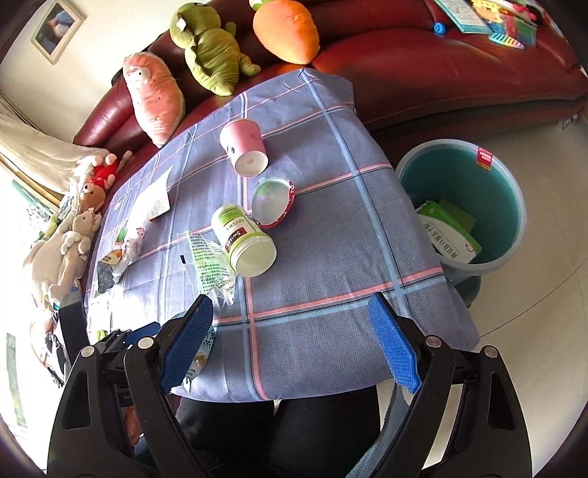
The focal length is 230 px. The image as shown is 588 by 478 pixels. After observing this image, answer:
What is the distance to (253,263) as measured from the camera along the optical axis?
24.4 cm

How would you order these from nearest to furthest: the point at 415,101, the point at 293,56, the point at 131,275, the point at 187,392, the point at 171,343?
the point at 171,343 < the point at 187,392 < the point at 131,275 < the point at 415,101 < the point at 293,56

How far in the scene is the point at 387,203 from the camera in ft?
0.779

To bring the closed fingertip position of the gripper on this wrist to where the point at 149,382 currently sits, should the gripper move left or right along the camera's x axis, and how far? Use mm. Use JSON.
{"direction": "left", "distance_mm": 46}

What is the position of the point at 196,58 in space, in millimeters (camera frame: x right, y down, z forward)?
(-355, -670, 592)

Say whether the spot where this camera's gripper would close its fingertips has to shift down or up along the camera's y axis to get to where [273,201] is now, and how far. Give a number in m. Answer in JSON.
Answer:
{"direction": "up", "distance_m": 0.082}

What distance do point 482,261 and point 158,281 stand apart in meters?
0.584

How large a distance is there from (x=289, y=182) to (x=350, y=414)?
0.308 metres

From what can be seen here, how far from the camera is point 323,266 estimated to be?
23.8cm

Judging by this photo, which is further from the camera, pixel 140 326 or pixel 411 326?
pixel 140 326

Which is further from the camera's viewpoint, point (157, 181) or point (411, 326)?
point (157, 181)

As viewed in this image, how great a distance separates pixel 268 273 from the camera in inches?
10.32

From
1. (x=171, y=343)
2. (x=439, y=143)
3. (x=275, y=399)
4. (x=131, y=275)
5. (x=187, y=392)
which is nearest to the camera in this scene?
(x=171, y=343)

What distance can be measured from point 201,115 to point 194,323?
872 mm

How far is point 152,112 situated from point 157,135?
11.6 centimetres

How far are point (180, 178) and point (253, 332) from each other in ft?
1.257

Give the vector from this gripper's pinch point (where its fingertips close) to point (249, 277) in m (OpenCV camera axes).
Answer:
(-0.051, 0.013, 0.140)

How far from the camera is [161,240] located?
386 millimetres

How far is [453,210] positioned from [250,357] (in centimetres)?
45.3

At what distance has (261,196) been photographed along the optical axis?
0.289m

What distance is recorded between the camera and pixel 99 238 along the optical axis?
2.081 feet

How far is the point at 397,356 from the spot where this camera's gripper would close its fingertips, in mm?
71

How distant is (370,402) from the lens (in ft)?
0.749

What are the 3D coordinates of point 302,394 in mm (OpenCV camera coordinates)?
(12, 165, 195)

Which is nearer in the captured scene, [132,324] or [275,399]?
[275,399]

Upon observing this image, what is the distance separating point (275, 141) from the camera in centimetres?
36.4

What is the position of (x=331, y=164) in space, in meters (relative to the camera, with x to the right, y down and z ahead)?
(0.055, -0.099, 0.293)
